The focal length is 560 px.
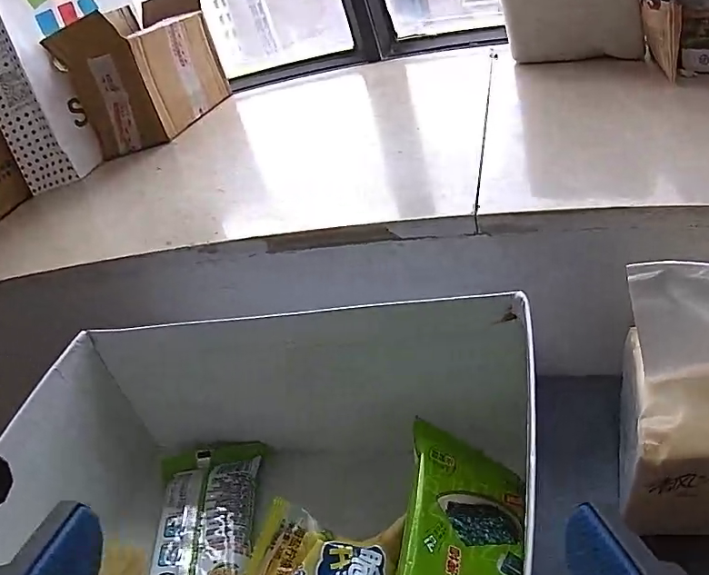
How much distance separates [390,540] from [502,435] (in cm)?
9.4

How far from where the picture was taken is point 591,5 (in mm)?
532

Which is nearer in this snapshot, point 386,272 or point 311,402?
point 311,402

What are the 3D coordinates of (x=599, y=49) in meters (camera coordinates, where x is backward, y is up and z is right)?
(-0.561, 0.280, 0.282)

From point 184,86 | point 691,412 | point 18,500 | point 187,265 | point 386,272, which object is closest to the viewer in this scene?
point 691,412

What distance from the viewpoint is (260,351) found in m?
0.320

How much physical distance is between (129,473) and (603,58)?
647 mm

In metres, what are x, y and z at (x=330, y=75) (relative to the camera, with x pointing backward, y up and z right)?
(-0.784, 0.314, -0.033)

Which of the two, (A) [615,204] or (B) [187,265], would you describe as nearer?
(A) [615,204]

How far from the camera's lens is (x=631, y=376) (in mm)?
276

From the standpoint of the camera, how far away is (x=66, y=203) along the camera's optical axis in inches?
24.65

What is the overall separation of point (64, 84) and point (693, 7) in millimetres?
790

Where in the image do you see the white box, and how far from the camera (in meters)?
(303, 345), 0.310 meters

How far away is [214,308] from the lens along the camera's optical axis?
0.418 metres

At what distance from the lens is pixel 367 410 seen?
1.065 ft

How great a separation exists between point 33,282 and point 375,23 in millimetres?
612

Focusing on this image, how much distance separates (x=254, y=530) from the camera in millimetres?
318

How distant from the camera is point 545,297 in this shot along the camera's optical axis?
1.114ft
